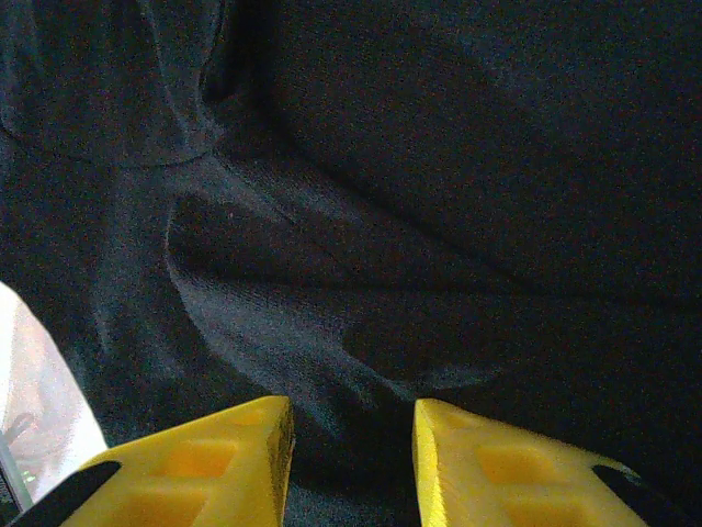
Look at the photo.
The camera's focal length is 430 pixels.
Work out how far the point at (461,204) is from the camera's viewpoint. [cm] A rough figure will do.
About 8 centimetres from the camera.

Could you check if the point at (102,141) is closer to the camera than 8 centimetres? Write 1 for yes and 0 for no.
0

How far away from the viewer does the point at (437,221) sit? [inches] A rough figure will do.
The depth is 3 inches.

